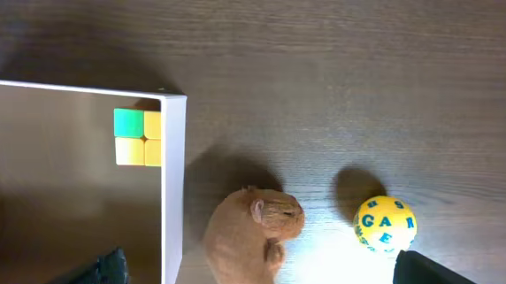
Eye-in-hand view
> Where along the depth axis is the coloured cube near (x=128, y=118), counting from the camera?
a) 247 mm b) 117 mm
a
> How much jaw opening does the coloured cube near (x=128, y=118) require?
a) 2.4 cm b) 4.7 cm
a
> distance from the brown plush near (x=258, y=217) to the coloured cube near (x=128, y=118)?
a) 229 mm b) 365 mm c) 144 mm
c
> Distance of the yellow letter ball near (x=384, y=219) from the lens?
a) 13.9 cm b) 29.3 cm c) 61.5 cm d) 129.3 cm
b
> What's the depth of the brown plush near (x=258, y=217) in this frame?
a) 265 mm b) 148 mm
a
